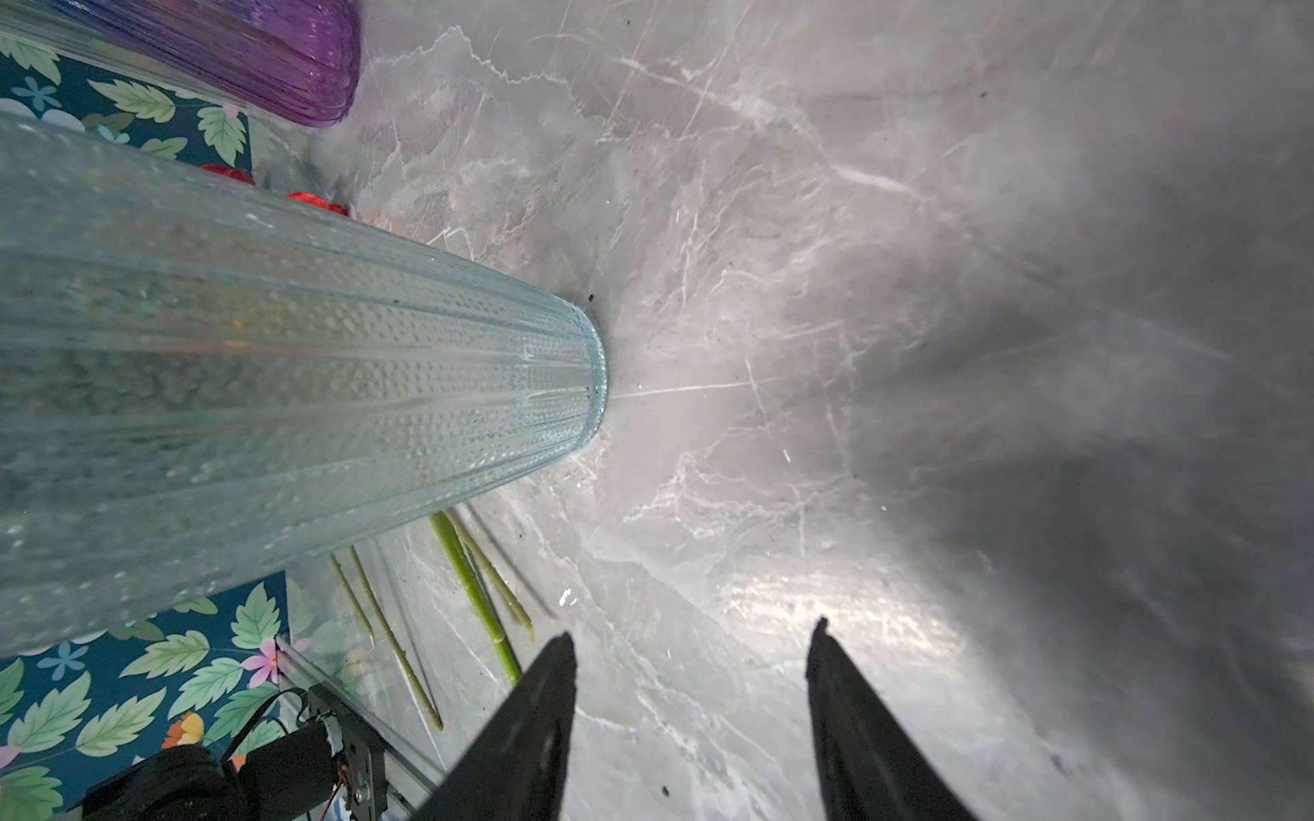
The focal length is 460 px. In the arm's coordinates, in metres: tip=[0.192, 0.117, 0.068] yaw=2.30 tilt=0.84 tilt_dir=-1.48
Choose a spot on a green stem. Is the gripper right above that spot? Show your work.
Green stem: pixel (472, 545)
Spot straight below the gripper: (808, 575)
Offset right in the picture ≈ -0.206 m
Offset up in the picture ≈ -0.031 m (measured in the arm's xy plane; from this camera angle, the point appears above the landing spot)
Picture right, in the arm's axes = (cos(yaw), sin(yaw)) = (cos(2.30), sin(2.30)) = (-0.666, 0.746)
Picture up, in the arm's axes = (-sin(yaw), cos(yaw)) = (-0.746, -0.666)
Move = offset right × picture right + offset up × picture up = -0.206 × (-0.666, 0.746) + (-0.031) × (-0.746, -0.666) = (0.160, -0.133) m
Target = tip + move = (0.192, 0.117) + (0.160, -0.133) = (0.352, -0.016) m
Distance to move = √(0.160² + (-0.133)²) = 0.208 m
Lined up (within 0.02 m)? 0.208 ≥ 0.02, so no
